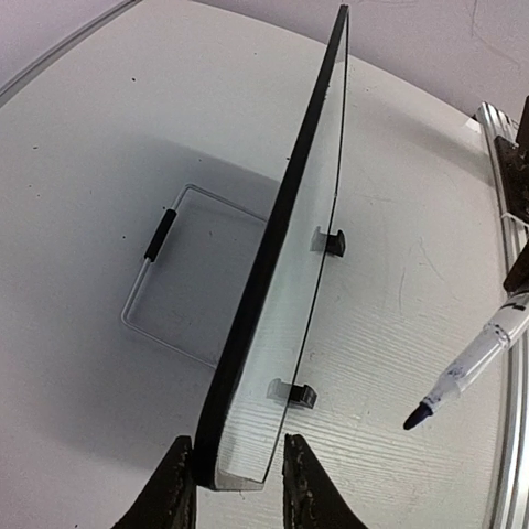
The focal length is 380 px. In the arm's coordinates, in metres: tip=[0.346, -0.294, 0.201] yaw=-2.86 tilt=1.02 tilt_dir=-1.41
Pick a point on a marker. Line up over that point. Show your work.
Marker: pixel (519, 311)
Going straight down, the gripper lands at: (197, 460)
Error right in the image ≈ 0.068 m
Error up in the image ≈ 0.025 m
Image right, in the arm's axes = (cos(yaw), sin(yaw)) = (cos(-2.86), sin(-2.86)) = (-0.961, -0.278)
Image up, in the arm's axes = (-sin(yaw), cos(yaw)) = (0.278, -0.961)
Move = error right × image right + error up × image up = 0.068 × (-0.961, -0.278) + 0.025 × (0.278, -0.961) = (-0.058, -0.043) m
Target = tip + move = (0.346, -0.294) + (-0.058, -0.043) = (0.288, -0.337) m
Length of the move = √((-0.058)² + (-0.043)²) = 0.072 m
Lined up already (within 0.02 m)? 0.072 ≥ 0.02, so no
